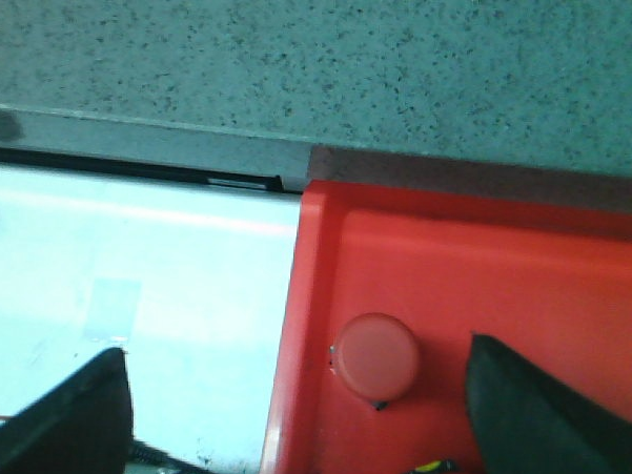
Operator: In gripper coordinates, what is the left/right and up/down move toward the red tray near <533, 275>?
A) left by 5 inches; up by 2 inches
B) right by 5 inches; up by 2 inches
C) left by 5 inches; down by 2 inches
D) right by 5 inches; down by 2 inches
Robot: D
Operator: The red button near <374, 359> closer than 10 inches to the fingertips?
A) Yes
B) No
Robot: A
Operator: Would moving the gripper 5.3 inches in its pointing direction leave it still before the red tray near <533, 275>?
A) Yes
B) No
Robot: A
